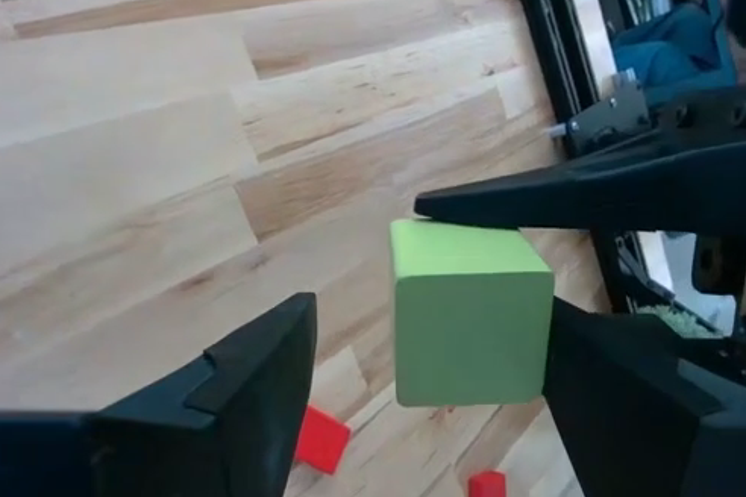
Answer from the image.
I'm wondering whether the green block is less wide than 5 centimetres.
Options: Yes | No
Yes
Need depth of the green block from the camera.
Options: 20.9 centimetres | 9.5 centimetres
9.5 centimetres
